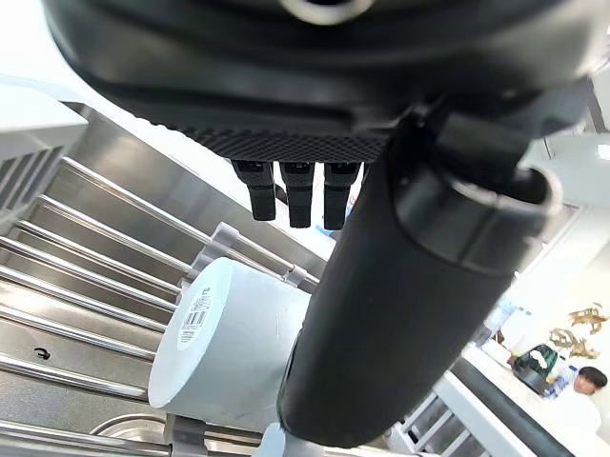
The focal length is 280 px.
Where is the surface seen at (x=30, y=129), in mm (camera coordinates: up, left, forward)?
(69, 174, 169)

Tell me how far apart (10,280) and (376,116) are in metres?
0.285

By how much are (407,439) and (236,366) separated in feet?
0.743

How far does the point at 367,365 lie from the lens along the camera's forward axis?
2.49 inches

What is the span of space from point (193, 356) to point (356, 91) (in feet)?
0.409

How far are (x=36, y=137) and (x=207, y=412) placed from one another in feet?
0.659

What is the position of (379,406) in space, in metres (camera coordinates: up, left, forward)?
(-0.039, -0.015, 0.069)

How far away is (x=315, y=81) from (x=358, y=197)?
0.025 meters

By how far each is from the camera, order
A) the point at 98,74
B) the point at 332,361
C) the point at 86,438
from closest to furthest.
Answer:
the point at 98,74 → the point at 332,361 → the point at 86,438

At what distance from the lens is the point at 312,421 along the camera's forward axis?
0.262ft

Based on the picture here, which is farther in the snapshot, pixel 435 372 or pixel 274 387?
pixel 274 387

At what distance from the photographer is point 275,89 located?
44 millimetres

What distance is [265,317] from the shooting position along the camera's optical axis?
0.132 m

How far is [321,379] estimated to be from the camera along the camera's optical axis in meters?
0.071

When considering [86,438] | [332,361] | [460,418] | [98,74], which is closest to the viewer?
[98,74]

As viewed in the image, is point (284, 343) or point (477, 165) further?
point (284, 343)

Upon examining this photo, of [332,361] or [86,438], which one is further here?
[86,438]

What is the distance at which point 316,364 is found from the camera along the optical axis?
0.230ft

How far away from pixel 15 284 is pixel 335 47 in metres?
0.284

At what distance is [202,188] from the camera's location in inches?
12.08

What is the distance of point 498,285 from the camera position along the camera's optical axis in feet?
0.172

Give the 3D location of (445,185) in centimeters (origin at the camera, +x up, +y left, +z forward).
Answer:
(0.9, -2.0, 4.5)

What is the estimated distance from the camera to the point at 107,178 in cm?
26.5
